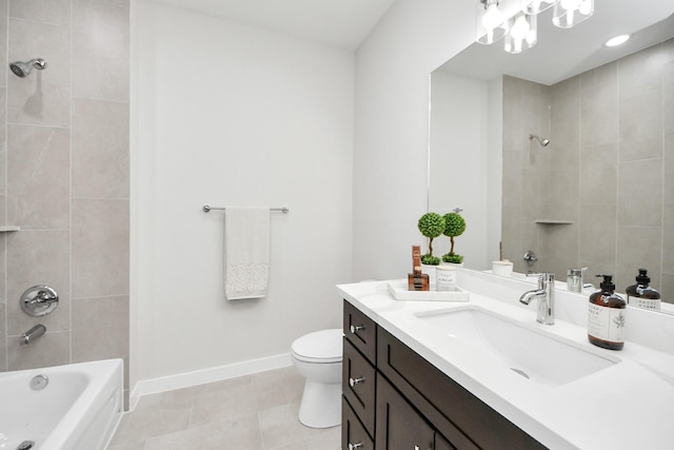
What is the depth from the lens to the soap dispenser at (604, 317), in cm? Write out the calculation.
Edges: (608, 274), (605, 348)
True size across the line of sight ~ 18.8 cm
Apparent size = sqrt((608 - 605)**2 + (348 - 274)**2) = 74 px
Focal length ~ 290 px
Distance = focal length * true size / apparent size = 290 * 18.8 / 74 = 73.7 cm
